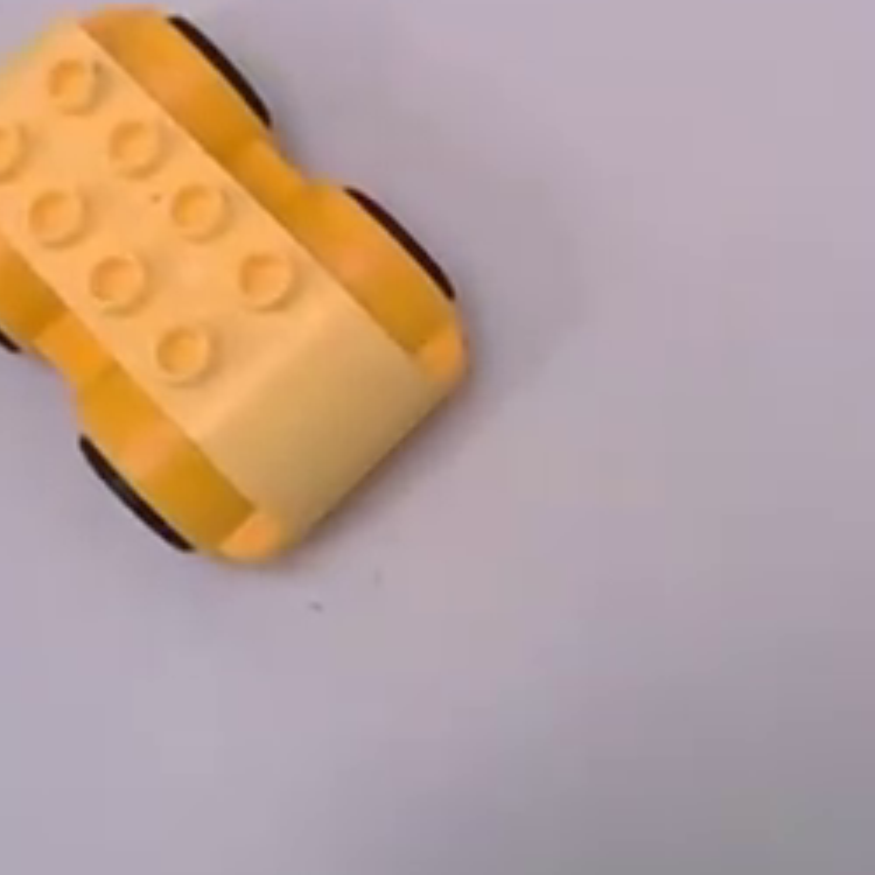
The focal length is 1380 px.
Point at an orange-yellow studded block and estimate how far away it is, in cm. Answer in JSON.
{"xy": [253, 334], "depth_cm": 20.2}
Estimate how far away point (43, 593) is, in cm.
23.1
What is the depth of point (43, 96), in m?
0.218
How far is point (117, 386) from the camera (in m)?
0.211
